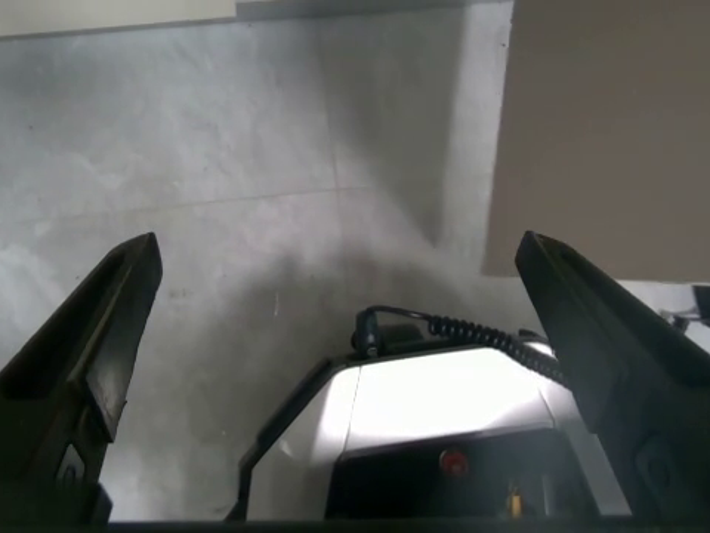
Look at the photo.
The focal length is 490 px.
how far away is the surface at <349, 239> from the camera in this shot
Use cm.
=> That's 71.7 cm.
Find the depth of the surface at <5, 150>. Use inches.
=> 24.1 in from the camera.
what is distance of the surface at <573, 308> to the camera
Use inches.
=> Its depth is about 4.3 in.
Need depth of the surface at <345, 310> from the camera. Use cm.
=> Estimated at 71.5 cm.
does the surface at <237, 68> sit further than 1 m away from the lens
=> no
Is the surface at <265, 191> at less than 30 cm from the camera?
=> no
